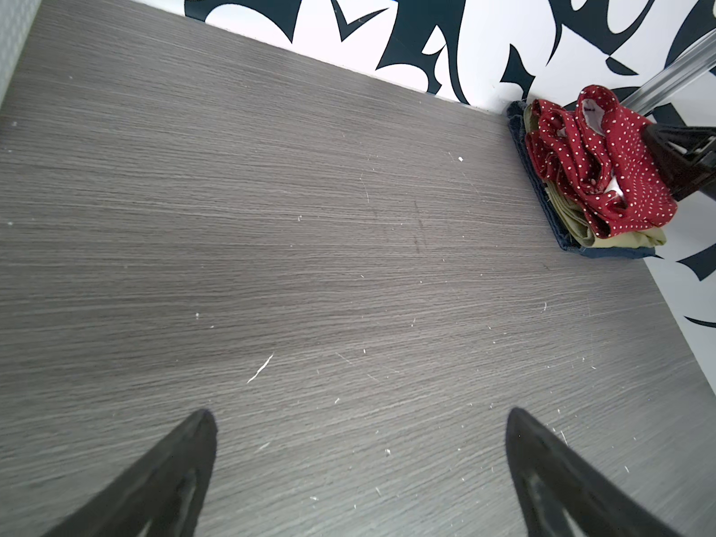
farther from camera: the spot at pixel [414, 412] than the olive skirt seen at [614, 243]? no
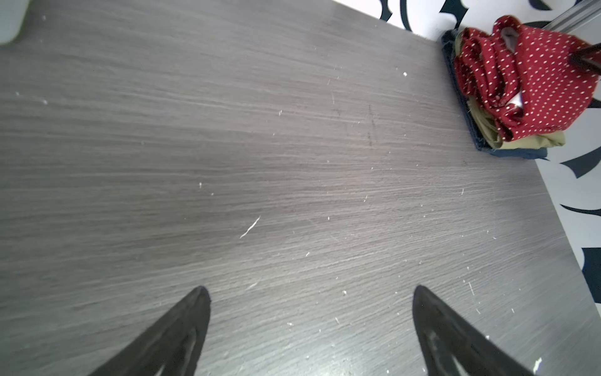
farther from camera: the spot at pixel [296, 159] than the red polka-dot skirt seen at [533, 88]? no
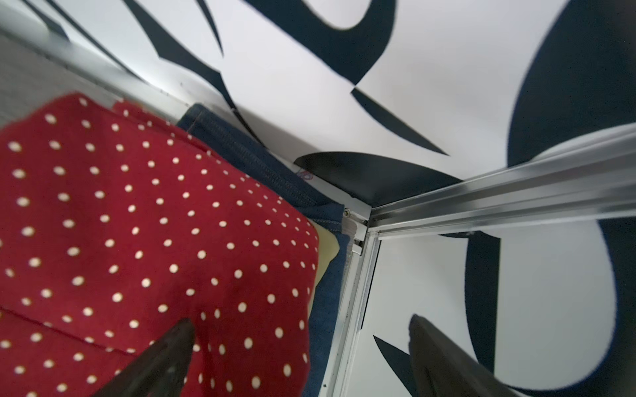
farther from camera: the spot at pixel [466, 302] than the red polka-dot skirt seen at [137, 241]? yes
